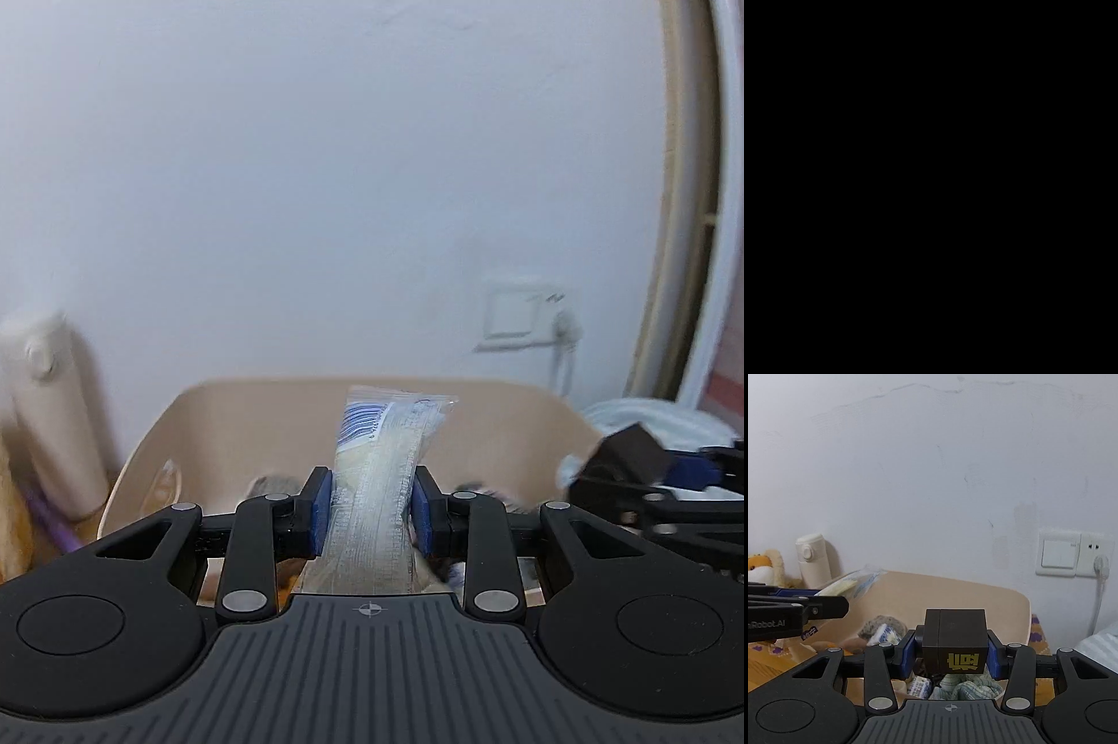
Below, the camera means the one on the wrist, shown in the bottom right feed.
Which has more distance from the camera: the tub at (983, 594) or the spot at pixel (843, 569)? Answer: The spot at pixel (843, 569), I'd say.
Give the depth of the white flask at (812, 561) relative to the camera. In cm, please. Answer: Roughly 43.0cm.
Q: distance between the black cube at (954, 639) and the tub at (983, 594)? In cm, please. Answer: Around 22.3cm.
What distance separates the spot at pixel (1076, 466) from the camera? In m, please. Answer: I'd say 0.362m.
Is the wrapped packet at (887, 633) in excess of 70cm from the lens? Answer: Nope.
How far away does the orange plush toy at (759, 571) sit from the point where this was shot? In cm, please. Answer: Close to 35.4cm.
